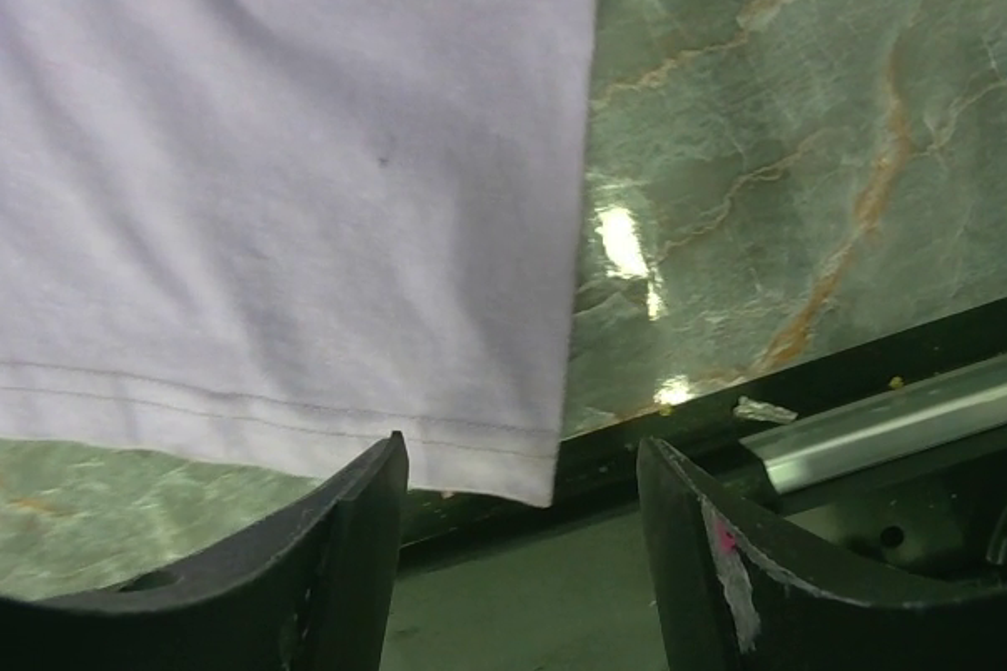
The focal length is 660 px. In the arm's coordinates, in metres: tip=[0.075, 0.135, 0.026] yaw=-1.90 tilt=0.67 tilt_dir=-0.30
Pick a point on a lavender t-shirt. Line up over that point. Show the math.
Lavender t-shirt: pixel (284, 211)
Where the gripper would land: (525, 425)
Offset right in the image ≈ -0.059 m
Offset up in the image ≈ 0.055 m
Image right, in the arm's axes = (cos(yaw), sin(yaw)) = (cos(-1.90), sin(-1.90)) = (-0.323, -0.946)
Image up, in the arm's axes = (-sin(yaw), cos(yaw)) = (0.946, -0.323)
Move = offset right * image right + offset up * image up = -0.059 * (-0.323, -0.946) + 0.055 * (0.946, -0.323) = (0.071, 0.038) m
Goal = tip + move = (0.075, 0.135) + (0.071, 0.038) = (0.146, 0.173) m
Length of the move = sqrt(0.071^2 + 0.038^2) = 0.081 m
Lined up already (within 0.02 m)? 0.081 >= 0.02, so no
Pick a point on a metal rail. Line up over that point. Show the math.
Metal rail: pixel (912, 424)
Where the gripper would land: (525, 425)
Offset right in the image ≈ 0.102 m
Offset up in the image ≈ -0.001 m
Image right, in the arm's axes = (cos(yaw), sin(yaw)) = (cos(-1.90), sin(-1.90)) = (-0.323, -0.946)
Image up, in the arm's axes = (-sin(yaw), cos(yaw)) = (0.946, -0.323)
Move = offset right * image right + offset up * image up = 0.102 * (-0.323, -0.946) + (-0.001) * (0.946, -0.323) = (-0.034, -0.096) m
Goal = tip + move = (0.075, 0.135) + (-0.034, -0.096) = (0.041, 0.039) m
Length of the move = sqrt((-0.034)^2 + (-0.096)^2) = 0.102 m
Lined up already (within 0.02 m)? 0.102 >= 0.02, so no
